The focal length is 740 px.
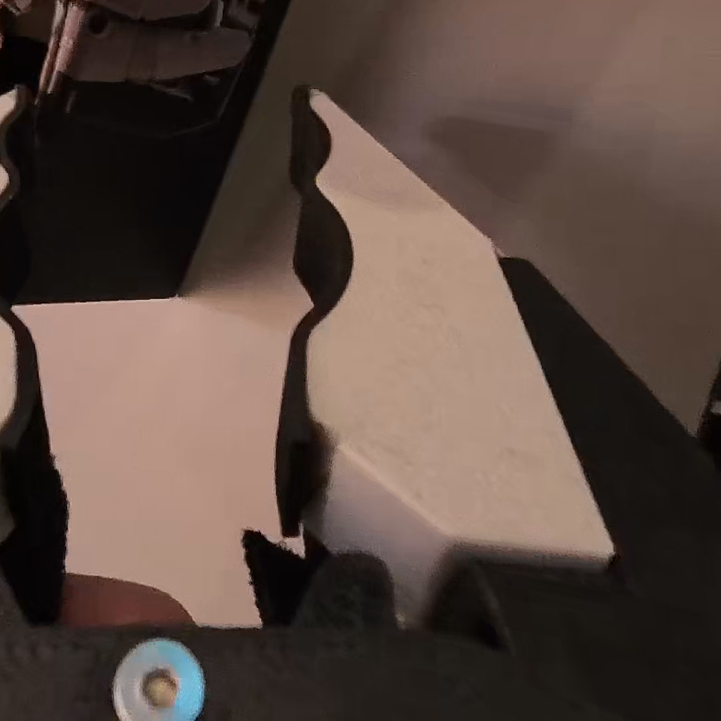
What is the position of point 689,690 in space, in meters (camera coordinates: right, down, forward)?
(0.021, 0.022, 0.067)

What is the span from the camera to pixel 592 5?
0.152 m

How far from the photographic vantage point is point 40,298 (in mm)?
153

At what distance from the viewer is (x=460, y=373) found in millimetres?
84

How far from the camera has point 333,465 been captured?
0.074 metres

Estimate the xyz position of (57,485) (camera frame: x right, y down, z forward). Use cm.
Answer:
(-8.8, 3.7, 21.7)

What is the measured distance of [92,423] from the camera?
0.713 feet

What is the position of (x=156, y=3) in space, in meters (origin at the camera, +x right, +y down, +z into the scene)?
(-0.040, -0.072, 0.136)

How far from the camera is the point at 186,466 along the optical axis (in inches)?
8.03

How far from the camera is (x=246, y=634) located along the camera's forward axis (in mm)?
58

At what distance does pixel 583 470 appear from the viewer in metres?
0.079

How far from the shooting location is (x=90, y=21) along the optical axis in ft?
0.407
